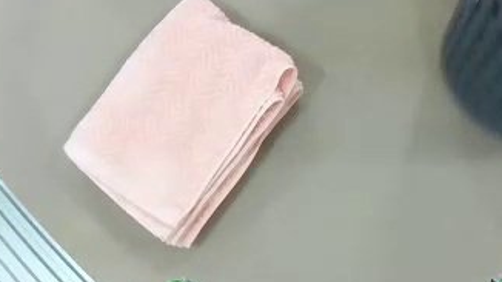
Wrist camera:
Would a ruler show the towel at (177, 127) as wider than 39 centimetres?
Nope
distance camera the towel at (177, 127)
25 inches or so.
